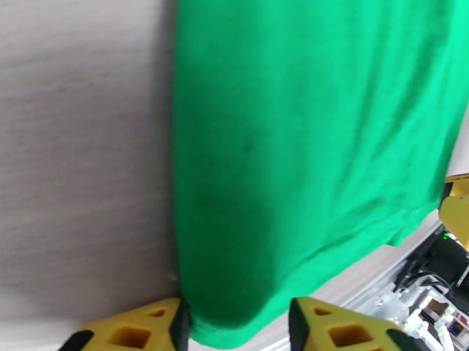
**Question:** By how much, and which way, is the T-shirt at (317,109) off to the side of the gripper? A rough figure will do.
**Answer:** Right: 2 centimeters

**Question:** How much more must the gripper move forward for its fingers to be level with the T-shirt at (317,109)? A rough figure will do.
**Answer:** 2 centimeters

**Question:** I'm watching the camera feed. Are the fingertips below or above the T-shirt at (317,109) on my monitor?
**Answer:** Below

